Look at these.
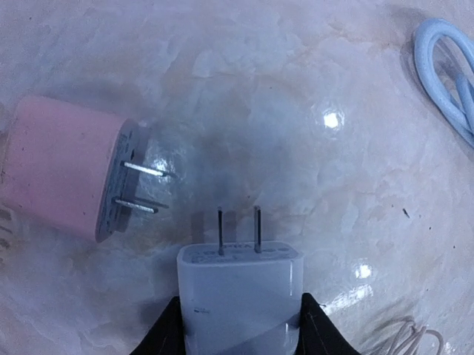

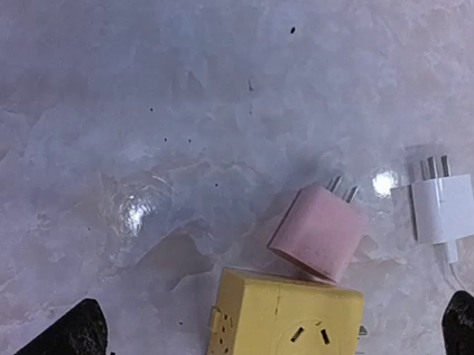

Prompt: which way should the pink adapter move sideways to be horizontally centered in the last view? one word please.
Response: left

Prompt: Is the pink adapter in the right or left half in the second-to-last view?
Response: left

